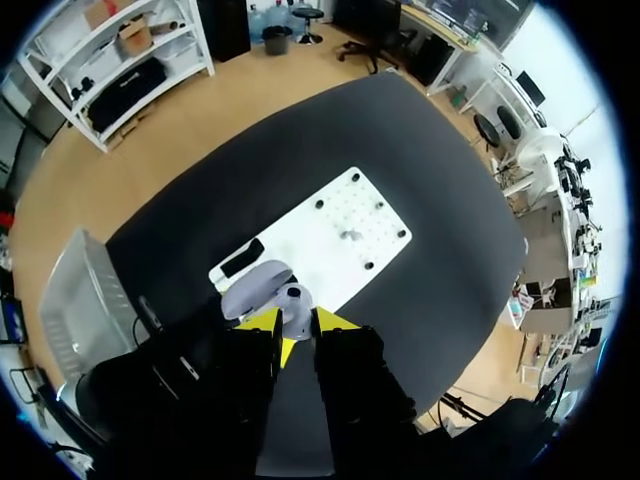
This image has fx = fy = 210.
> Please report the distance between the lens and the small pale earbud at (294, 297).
The distance between the lens and the small pale earbud at (294, 297) is 12.1cm.
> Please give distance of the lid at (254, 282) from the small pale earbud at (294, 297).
The actual distance between the lid at (254, 282) and the small pale earbud at (294, 297) is close to 2.5cm.
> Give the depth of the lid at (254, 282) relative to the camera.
Looking through the camera, the lid at (254, 282) is about 11.3cm away.
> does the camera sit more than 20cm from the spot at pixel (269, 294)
no
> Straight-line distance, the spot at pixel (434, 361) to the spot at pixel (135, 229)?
A straight line from the spot at pixel (434, 361) to the spot at pixel (135, 229) would be 60.3cm long.
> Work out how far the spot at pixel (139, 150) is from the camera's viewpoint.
In this image, the depth of the spot at pixel (139, 150) is roughly 111.9cm.
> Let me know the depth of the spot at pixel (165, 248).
The spot at pixel (165, 248) appears at a camera distance of 29.4cm.
